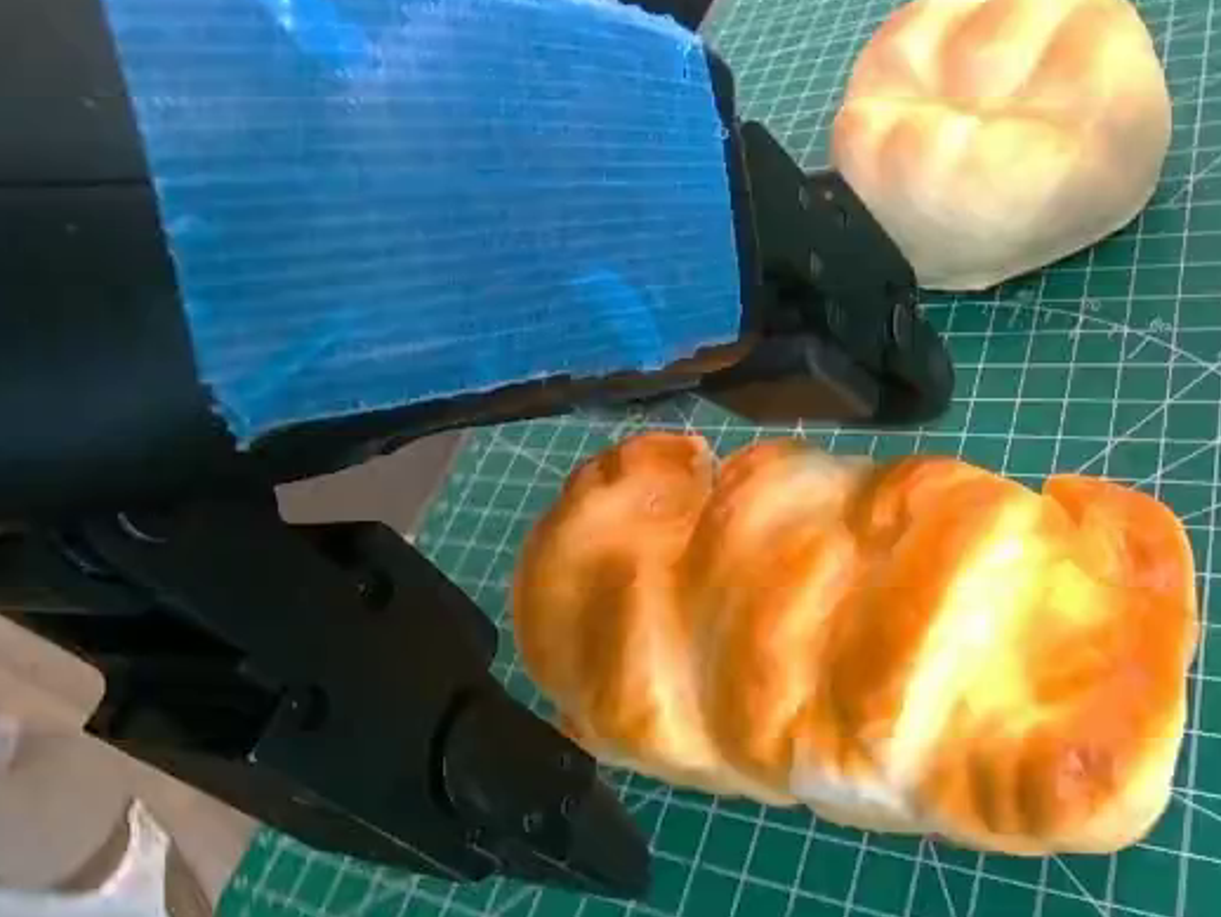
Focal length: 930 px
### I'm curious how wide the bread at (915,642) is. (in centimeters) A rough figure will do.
Approximately 5 cm.

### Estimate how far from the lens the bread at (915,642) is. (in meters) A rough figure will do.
That's 0.12 m.

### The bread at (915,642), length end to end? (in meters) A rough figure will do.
Maybe 0.10 m.

